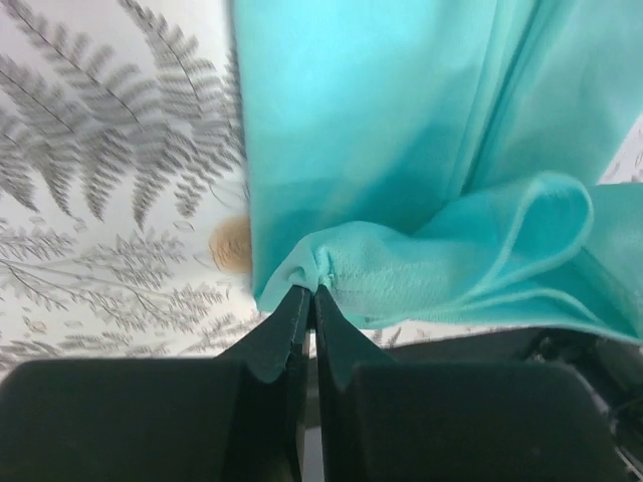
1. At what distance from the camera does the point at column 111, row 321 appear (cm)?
I'd say 22.5 centimeters.
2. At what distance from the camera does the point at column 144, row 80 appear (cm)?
I'd say 15.0 centimeters.
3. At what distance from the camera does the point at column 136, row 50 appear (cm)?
I'd say 14.3 centimeters.
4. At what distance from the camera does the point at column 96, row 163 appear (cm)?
I'd say 16.5 centimeters.
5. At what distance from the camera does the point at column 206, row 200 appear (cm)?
I'd say 19.1 centimeters.
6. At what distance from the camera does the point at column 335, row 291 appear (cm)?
I'd say 15.3 centimeters.
